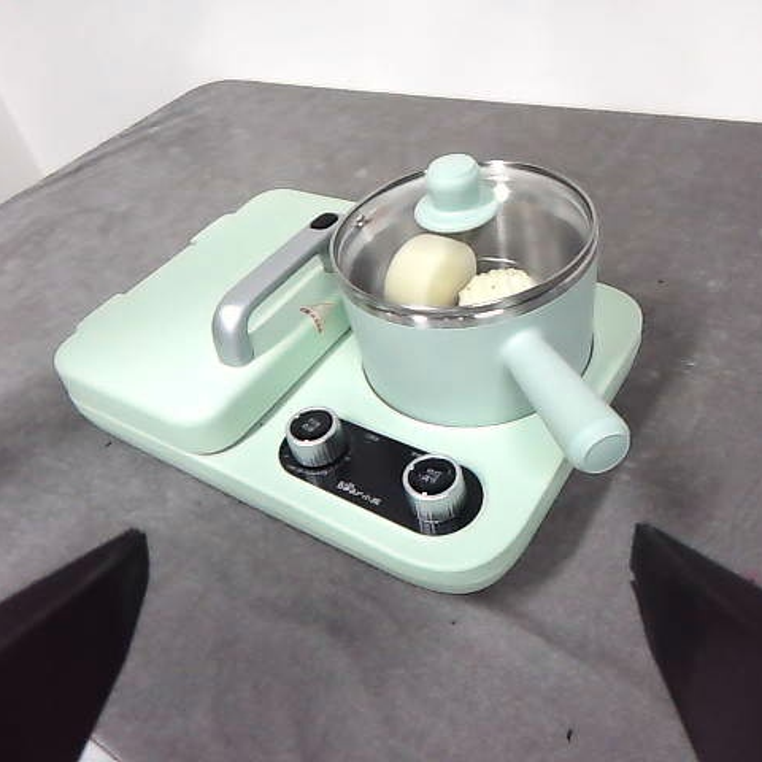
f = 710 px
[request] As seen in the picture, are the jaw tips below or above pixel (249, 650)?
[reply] The jaw tips appear above pixel (249, 650) in the picture.
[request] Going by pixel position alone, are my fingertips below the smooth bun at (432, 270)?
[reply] Yes.
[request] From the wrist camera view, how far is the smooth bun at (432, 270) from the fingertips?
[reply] It measures 33.2 centimetres.
